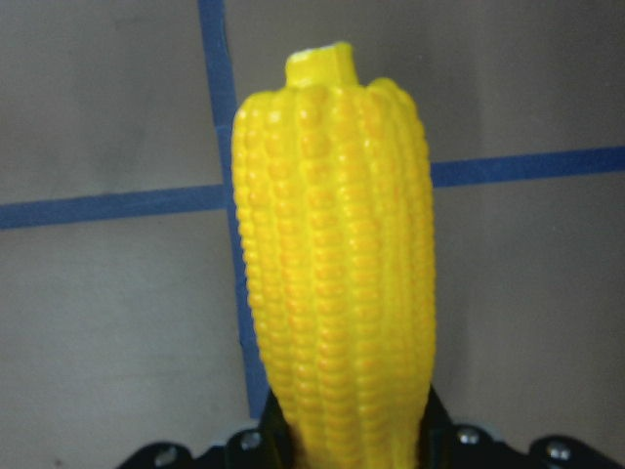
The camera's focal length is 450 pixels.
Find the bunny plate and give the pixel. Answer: I can't tell, because I don't see any bunny plate.
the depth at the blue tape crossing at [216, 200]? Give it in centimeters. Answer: About 18.4 cm from the camera.
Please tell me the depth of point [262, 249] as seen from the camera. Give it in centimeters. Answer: It's 11.5 cm away.
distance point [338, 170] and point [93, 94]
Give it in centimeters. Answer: Just about 12.4 cm.
